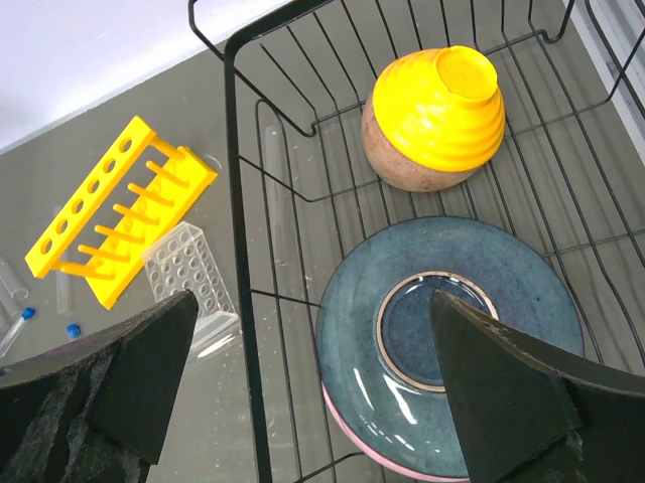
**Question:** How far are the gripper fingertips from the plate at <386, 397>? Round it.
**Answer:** Approx. 0.19m

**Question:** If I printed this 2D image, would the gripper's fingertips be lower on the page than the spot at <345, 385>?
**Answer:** No

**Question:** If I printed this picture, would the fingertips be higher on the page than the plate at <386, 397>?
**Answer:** Yes

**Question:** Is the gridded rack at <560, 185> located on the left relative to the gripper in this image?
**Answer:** No

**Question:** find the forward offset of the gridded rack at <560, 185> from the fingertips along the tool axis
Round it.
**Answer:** Approx. 0.18m

